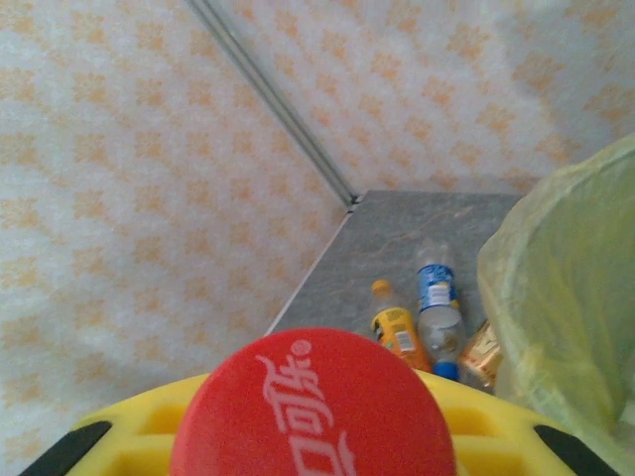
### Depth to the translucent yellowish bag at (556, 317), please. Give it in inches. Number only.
10.6

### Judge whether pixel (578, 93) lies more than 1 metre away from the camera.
No.

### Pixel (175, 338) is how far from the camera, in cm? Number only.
75.8

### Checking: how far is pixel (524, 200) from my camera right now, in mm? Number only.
276

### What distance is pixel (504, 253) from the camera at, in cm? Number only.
26.2

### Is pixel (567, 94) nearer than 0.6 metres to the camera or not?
Yes.

